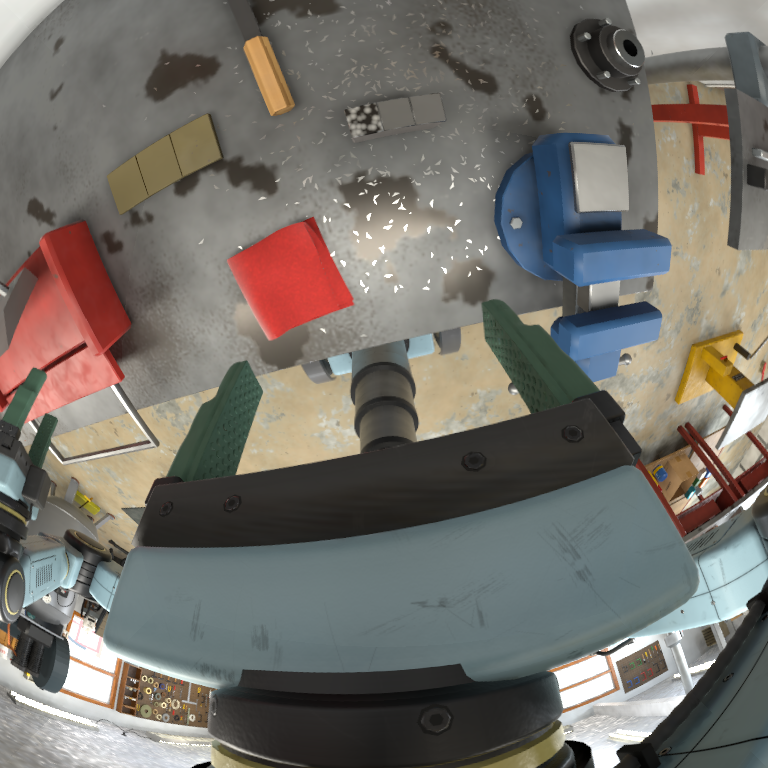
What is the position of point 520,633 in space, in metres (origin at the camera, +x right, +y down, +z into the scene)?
(0.018, 0.033, 0.033)

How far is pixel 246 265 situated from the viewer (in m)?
0.347

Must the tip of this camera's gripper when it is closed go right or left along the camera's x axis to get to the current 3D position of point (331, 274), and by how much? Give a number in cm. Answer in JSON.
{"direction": "left", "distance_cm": 5.3}

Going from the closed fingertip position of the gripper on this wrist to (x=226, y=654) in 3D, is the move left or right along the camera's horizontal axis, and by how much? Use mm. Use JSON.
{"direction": "left", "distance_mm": 16}

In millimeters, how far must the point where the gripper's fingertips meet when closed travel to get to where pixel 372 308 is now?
271

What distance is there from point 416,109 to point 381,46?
112 millimetres

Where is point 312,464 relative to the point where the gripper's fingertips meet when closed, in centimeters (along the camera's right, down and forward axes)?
(-0.6, 3.3, -8.3)

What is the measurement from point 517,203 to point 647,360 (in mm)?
1956

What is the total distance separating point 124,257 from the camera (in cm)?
33.2

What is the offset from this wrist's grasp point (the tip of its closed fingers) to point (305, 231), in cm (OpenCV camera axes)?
(-7.8, -15.2, 18.4)

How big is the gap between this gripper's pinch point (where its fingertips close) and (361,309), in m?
0.271

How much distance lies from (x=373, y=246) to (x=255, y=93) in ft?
0.765

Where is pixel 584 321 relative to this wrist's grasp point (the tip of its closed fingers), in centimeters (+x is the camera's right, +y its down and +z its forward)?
(20.6, -4.5, 13.3)

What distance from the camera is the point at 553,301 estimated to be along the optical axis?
1.365ft

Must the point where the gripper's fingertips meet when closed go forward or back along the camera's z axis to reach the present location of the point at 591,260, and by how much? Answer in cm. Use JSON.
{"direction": "forward", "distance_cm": 8.3}

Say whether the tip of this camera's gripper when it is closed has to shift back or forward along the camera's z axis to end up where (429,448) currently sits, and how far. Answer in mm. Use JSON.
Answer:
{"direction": "back", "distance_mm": 87}

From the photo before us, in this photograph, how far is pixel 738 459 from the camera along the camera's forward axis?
2.736 meters

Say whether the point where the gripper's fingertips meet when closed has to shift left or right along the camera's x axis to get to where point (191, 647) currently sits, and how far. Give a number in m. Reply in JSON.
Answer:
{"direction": "left", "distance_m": 0.023}

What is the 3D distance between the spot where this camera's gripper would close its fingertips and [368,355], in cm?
68.8

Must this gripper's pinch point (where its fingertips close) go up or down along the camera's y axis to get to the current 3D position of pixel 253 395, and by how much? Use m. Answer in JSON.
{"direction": "down", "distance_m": 0.022}
